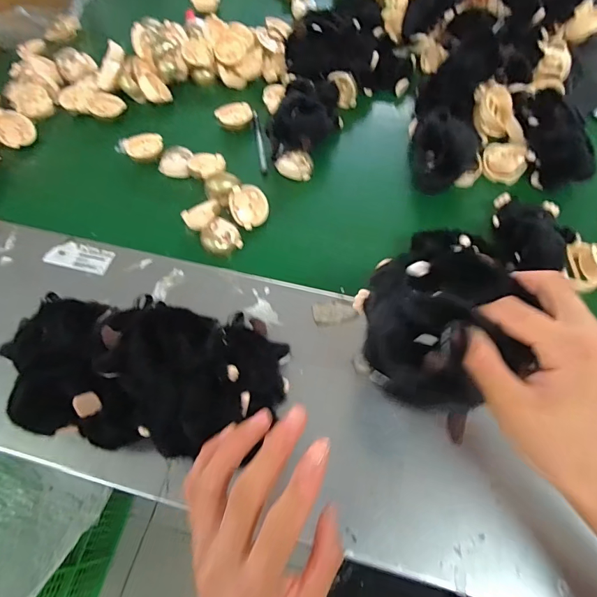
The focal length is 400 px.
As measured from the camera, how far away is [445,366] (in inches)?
9.73

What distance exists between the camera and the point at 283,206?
1.784 feet

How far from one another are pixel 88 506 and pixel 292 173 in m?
0.53

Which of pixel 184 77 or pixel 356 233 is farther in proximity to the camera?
pixel 184 77

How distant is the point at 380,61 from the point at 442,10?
11.9 centimetres

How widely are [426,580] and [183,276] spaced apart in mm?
381

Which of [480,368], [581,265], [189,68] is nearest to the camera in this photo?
[480,368]

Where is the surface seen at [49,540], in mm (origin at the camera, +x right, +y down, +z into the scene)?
(-315, 309, 535)

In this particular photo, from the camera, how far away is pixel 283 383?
1.302ft

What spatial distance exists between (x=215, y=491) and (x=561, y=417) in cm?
19.9

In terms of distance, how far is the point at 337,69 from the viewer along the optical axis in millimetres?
598

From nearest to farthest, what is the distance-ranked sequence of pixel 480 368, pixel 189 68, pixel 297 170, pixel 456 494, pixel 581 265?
pixel 480 368, pixel 456 494, pixel 581 265, pixel 297 170, pixel 189 68

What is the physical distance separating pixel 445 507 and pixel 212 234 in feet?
1.27

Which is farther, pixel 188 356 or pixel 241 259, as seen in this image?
pixel 241 259

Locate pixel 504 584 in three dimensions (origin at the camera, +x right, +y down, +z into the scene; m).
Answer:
(0.168, 0.232, 0.317)

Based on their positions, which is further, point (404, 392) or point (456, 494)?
point (456, 494)

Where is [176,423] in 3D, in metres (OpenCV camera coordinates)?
(-0.101, 0.104, 0.343)

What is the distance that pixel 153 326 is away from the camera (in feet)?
1.20

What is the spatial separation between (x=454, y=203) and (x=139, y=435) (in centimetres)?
46.4

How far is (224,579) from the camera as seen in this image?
218 mm

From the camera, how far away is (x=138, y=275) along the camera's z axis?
0.48 meters

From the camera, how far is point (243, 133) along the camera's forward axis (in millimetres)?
622

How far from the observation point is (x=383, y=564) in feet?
1.10
